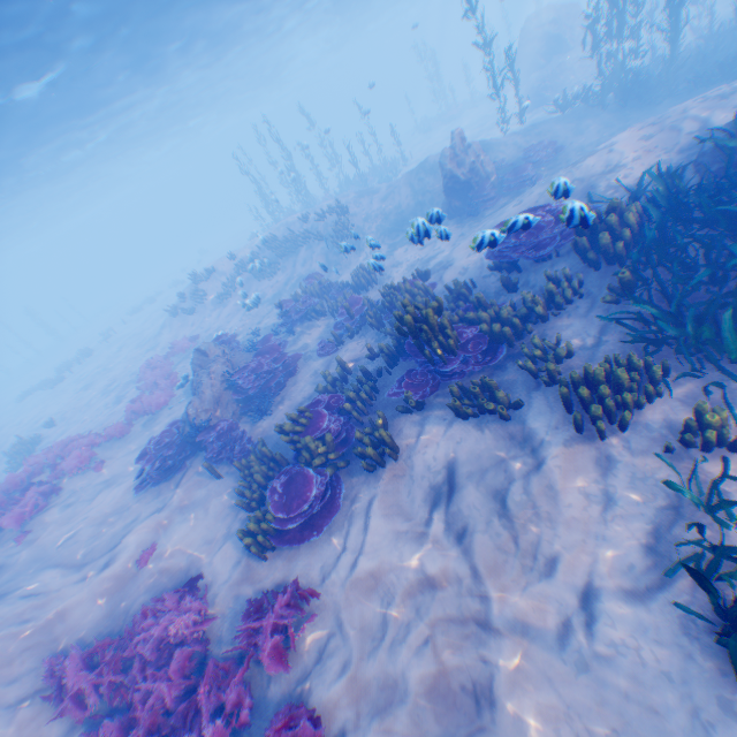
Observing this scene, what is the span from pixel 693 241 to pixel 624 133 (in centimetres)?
711

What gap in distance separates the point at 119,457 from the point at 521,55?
109 feet

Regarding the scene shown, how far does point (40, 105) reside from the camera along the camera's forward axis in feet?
62.4

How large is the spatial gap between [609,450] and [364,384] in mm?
4990

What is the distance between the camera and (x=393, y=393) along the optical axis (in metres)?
8.09

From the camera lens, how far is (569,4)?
23.9 m

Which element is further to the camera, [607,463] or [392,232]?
[392,232]

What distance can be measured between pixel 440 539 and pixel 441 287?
22.9 feet

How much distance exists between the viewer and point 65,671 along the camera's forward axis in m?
6.20

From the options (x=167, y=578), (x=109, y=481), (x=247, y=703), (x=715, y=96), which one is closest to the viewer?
(x=247, y=703)

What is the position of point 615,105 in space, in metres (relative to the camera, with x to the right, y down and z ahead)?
(10.58, -11.27, 15.79)

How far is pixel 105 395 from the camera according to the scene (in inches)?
806

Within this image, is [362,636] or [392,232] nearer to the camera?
[362,636]

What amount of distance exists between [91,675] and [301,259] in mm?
18168

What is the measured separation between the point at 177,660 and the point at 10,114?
25.7 m

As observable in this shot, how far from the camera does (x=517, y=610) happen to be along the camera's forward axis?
468cm

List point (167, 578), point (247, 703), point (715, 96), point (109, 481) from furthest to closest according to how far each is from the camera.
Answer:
1. point (109, 481)
2. point (715, 96)
3. point (167, 578)
4. point (247, 703)

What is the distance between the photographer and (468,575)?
5.24 metres

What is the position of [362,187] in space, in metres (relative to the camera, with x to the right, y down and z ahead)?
(-0.53, -15.10, 30.67)

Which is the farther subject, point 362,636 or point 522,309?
point 522,309

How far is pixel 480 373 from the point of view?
24.9 ft

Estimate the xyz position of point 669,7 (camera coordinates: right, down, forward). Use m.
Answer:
(10.67, -12.79, 13.05)

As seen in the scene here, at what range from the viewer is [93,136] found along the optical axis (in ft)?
92.6
